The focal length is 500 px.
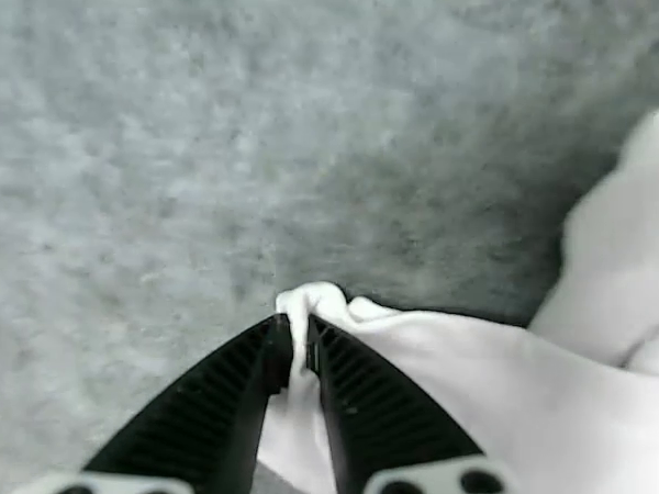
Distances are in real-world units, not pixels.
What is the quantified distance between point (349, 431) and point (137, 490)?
0.036m

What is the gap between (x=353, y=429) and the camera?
0.090 meters

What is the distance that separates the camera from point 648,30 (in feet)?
0.329

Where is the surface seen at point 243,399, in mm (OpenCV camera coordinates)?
(-17, 30, 97)

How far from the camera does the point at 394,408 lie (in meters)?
0.094

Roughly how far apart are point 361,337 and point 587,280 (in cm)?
5.4

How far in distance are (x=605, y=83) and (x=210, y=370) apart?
0.102 metres

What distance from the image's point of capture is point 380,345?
12.8cm

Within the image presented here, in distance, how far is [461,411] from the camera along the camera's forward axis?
13.4 centimetres

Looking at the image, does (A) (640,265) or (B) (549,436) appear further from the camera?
(B) (549,436)

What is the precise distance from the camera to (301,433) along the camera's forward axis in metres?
0.139

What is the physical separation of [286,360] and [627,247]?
0.267ft

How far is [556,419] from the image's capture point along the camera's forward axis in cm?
13.1

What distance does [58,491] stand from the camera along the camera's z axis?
0.071 metres

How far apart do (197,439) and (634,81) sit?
111 millimetres

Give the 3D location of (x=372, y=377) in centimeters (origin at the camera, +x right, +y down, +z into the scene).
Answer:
(0.9, 2.7, 10.3)

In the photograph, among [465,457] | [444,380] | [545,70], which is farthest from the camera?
[444,380]

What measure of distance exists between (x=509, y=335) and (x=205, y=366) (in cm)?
7.4

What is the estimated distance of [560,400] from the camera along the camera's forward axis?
12.9 centimetres

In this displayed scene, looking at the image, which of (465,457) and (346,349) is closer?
(465,457)

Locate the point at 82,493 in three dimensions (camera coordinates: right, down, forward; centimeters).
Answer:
(-3.6, 3.6, 7.2)

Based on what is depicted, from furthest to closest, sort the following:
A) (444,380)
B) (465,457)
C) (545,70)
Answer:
(444,380), (545,70), (465,457)
